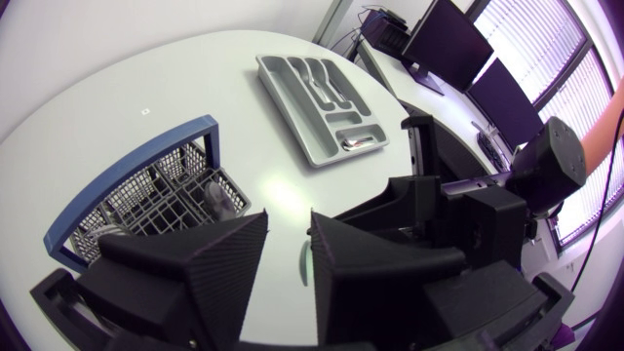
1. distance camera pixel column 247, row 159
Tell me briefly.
17.0 inches or so.
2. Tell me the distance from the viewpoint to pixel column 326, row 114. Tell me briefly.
Maybe 21.0 inches.
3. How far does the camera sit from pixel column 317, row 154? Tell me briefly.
It's 19.9 inches away.
